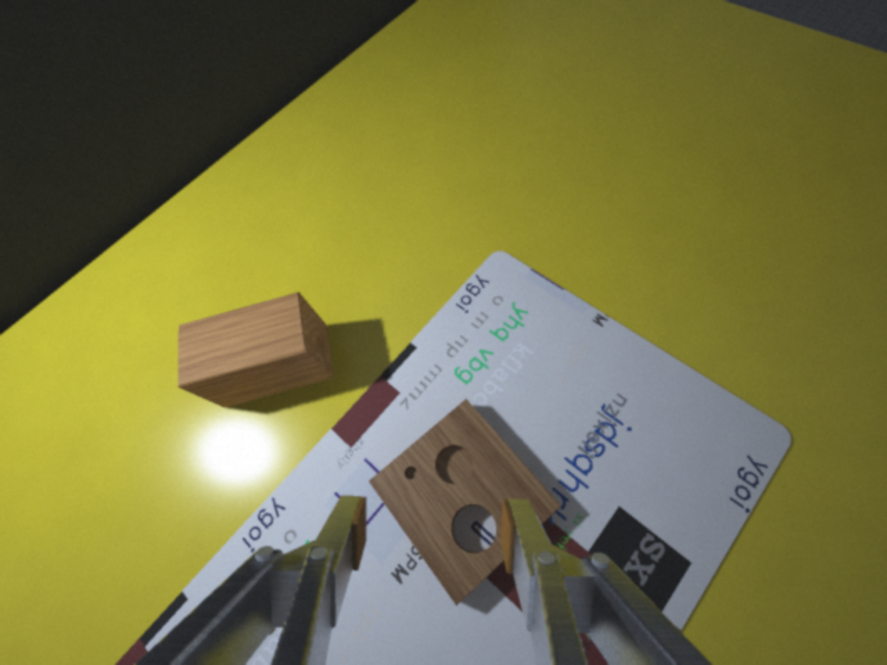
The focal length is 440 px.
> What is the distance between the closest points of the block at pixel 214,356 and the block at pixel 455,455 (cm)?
10.4 centimeters
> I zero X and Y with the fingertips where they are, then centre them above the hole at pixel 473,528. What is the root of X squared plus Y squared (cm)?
0.5 centimeters
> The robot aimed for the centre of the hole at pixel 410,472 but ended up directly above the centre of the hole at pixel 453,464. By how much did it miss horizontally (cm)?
3.6 centimeters
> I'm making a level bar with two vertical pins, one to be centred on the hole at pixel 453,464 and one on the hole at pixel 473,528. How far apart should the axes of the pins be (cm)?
4.9 centimeters
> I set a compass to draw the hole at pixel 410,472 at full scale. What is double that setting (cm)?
1.0 centimeters
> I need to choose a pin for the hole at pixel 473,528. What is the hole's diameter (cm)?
3.4 centimeters
